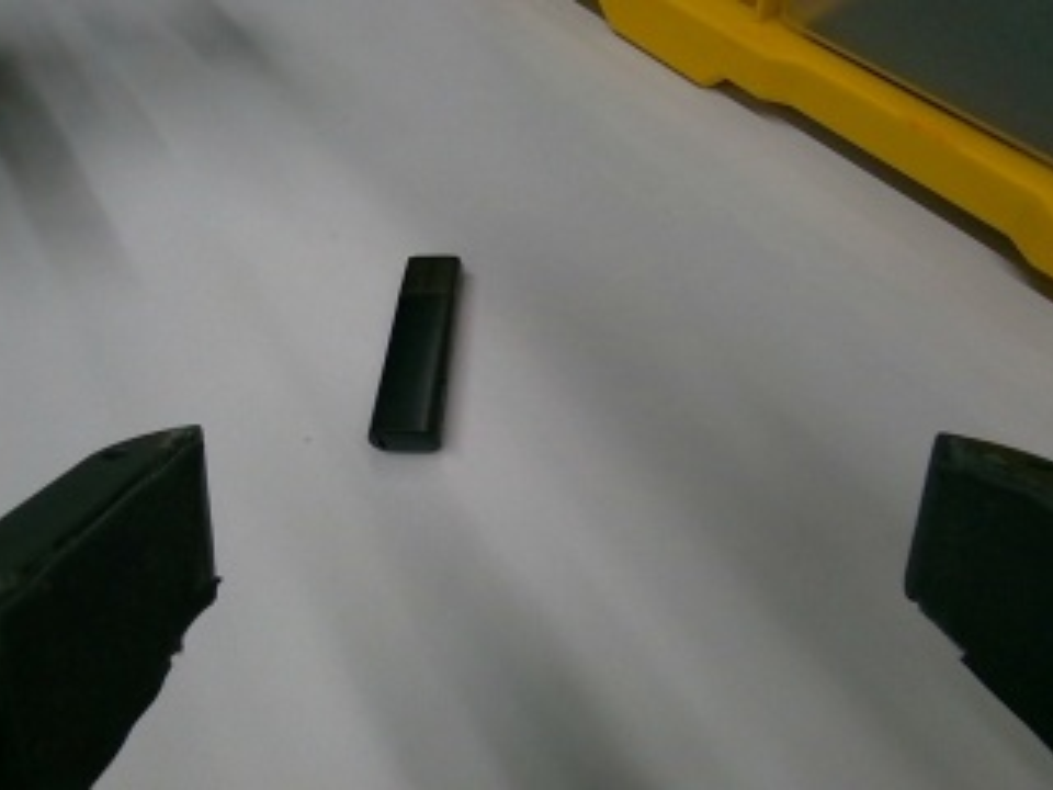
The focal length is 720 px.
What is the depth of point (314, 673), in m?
0.156
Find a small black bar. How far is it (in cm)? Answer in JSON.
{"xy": [406, 419], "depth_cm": 17.8}
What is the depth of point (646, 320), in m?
0.199
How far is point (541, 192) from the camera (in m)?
0.231
